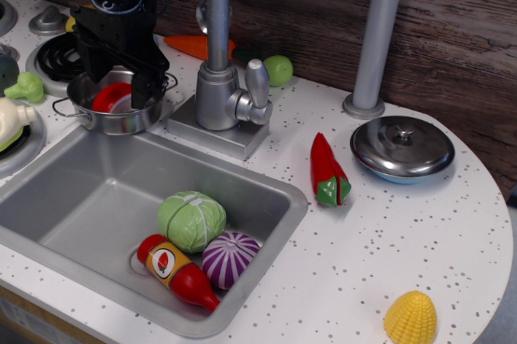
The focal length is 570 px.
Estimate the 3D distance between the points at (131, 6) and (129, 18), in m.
0.009
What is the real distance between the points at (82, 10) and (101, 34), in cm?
3.7
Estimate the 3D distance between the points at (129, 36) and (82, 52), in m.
0.065
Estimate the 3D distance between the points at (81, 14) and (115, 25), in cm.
5.6
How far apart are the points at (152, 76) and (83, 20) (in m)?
0.077
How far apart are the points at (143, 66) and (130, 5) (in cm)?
6.1
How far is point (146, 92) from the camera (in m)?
0.506
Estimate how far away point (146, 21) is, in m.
0.481
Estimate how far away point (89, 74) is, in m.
0.538
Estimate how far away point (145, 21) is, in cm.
48.0
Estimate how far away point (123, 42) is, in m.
0.471
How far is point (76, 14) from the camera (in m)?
0.493
